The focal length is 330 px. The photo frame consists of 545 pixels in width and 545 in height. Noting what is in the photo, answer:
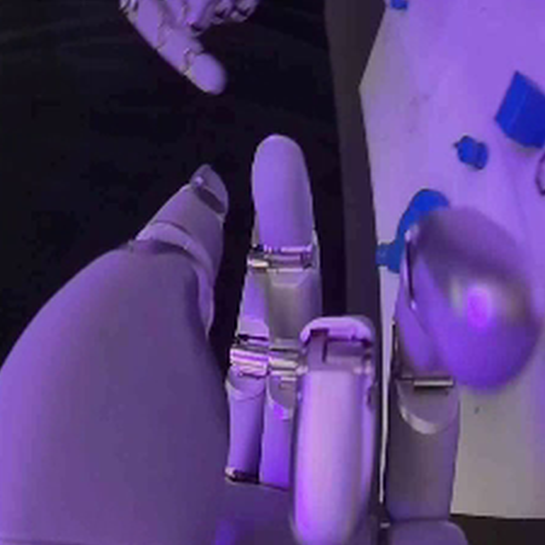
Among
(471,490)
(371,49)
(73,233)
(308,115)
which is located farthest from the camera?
(308,115)

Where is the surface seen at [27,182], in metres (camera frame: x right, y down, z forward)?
(-0.593, -0.188, 0.646)

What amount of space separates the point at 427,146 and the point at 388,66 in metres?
0.127

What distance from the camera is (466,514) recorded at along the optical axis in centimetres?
14.8

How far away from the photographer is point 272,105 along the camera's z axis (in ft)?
2.630

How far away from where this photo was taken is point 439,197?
0.710 feet

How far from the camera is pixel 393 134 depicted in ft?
1.049

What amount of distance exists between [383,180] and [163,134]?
1.899ft

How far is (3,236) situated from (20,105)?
0.397m

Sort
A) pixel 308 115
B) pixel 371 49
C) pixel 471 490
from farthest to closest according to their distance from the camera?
pixel 308 115 → pixel 371 49 → pixel 471 490

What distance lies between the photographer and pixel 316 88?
2.768ft

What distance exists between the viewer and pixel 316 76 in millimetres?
865

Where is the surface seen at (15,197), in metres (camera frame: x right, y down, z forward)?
(-0.616, -0.158, 0.627)

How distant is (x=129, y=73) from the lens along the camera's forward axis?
80.9 centimetres

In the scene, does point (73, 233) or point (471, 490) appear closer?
point (471, 490)

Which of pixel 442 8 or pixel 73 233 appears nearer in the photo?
pixel 442 8

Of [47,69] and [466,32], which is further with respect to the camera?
[47,69]

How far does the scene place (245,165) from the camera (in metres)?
0.727

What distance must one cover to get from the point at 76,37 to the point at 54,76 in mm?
177

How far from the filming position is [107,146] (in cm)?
70.8

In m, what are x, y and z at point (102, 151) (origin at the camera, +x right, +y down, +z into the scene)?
(-0.401, -0.242, 0.701)

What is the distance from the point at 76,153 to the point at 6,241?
0.804 feet

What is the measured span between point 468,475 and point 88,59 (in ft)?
3.721
